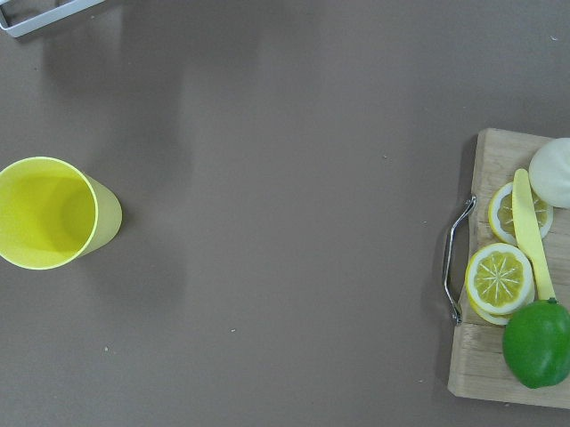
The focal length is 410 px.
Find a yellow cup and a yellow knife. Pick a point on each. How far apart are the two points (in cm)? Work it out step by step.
Yellow cup: at (60, 215), depth ≈ 34.5 cm
Yellow knife: at (527, 233), depth ≈ 35.4 cm
Offset across the image ≈ 39.5 cm
Depth offset = 35.4 − 34.5 = 0.9 cm
Distance = √(offset across the image² + depth offset²) = √(39.5² + 0.9²) = 39.5 cm
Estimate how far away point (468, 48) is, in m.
0.382
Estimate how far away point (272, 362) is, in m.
0.362
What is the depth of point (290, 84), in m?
0.370
